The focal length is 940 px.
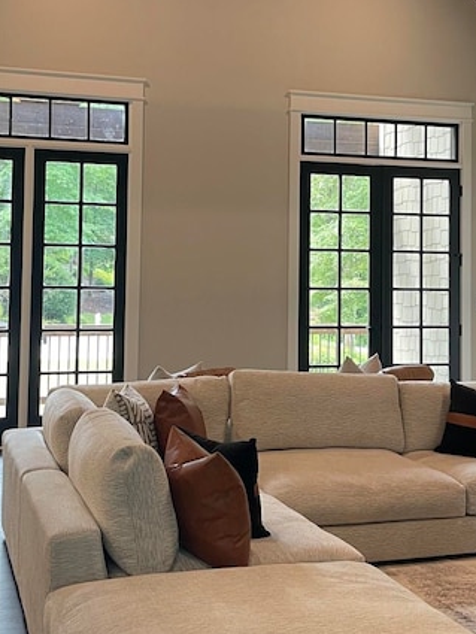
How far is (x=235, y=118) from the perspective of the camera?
7.54 m

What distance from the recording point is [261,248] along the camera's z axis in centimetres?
767

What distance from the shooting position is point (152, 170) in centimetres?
734

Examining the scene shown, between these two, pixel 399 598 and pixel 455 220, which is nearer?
pixel 399 598

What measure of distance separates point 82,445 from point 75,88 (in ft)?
14.7

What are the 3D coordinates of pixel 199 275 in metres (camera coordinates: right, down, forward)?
(-0.31, -0.34, 7.50)

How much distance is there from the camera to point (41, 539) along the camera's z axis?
2970 mm

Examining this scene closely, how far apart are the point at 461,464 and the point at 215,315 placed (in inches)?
128

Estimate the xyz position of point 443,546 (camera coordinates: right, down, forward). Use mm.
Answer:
(949, 1050, 4410)

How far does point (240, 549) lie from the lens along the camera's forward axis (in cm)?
301

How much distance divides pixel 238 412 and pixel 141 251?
2909mm

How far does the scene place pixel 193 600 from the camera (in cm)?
263

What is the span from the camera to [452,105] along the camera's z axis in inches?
321

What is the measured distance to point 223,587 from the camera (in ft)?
9.04

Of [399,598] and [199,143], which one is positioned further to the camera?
[199,143]

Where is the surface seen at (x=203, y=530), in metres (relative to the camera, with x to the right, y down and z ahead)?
(-0.11, 0.66, 2.99)

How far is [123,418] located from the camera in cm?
365

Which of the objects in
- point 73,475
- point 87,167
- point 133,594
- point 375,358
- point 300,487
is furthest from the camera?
point 87,167

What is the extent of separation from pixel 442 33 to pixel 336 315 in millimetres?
2693

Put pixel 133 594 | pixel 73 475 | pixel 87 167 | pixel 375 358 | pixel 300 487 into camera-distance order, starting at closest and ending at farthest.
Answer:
pixel 133 594
pixel 73 475
pixel 300 487
pixel 375 358
pixel 87 167

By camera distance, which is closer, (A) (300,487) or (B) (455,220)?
(A) (300,487)

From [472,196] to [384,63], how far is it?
1.44 m

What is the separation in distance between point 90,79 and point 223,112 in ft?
3.62
